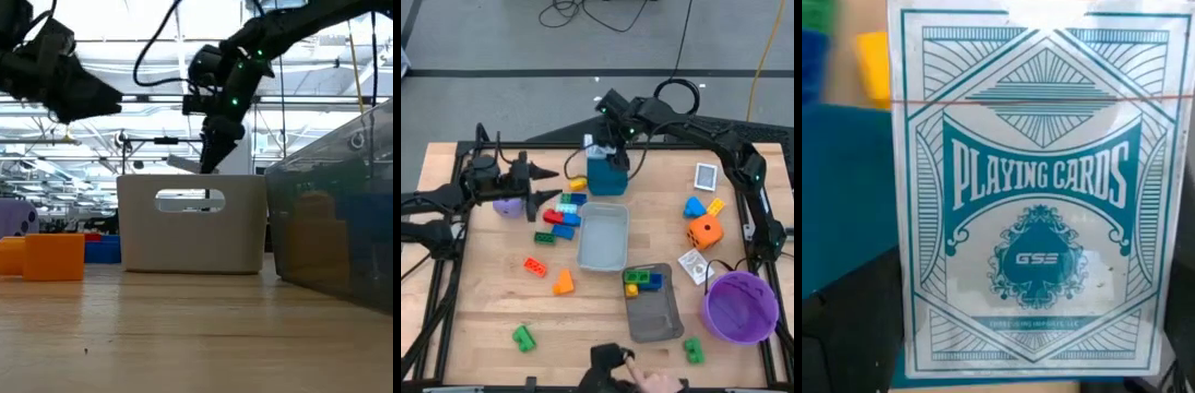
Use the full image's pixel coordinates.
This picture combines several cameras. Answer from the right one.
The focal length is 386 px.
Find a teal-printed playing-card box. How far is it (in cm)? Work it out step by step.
Pixel: (1044, 189)
Opposite edges: (896, 186), (1180, 190)
Size in pixels = √((1180 - 896)² + (190 - 186)²) = 284 px
Real size ≈ 6.4 cm
Distance from the camera = focal length × real size / size in pixels = 386 × 6.4 / 284 = 8.7 cm
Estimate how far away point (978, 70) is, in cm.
8.2
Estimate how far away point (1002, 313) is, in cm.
9.5
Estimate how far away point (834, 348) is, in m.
0.062
